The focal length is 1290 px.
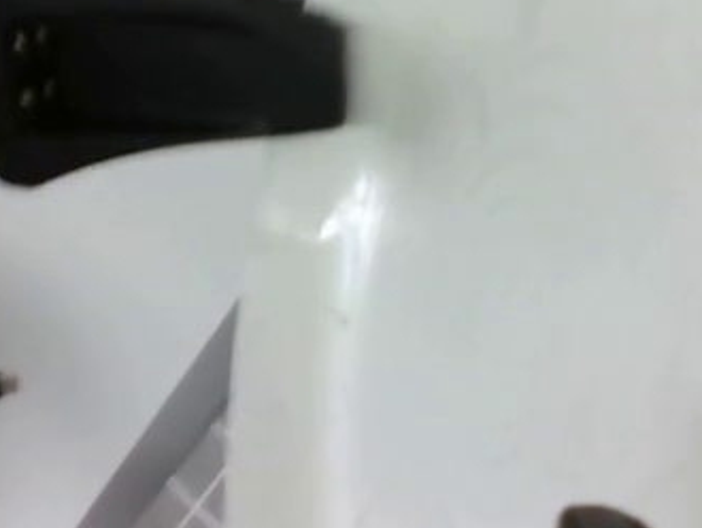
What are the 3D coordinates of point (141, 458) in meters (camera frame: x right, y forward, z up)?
(-0.102, 0.627, -0.095)

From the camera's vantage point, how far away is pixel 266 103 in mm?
227

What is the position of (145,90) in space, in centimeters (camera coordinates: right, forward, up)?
(-3.7, 23.1, 3.1)

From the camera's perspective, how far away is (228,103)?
22.9 cm

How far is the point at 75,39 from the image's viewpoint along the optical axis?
0.753 feet

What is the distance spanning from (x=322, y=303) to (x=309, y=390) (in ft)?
0.06

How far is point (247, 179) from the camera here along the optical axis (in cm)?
70.3

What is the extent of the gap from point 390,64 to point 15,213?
72.1 cm

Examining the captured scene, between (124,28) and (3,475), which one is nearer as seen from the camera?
(124,28)

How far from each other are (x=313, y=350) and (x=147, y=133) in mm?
53

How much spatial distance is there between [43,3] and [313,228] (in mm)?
65

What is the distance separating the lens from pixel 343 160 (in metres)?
0.24

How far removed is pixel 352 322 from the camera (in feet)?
0.80

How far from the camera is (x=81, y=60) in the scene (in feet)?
0.76

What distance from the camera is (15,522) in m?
0.65

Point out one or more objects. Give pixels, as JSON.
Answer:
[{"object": "plate", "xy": [598, 201]}]
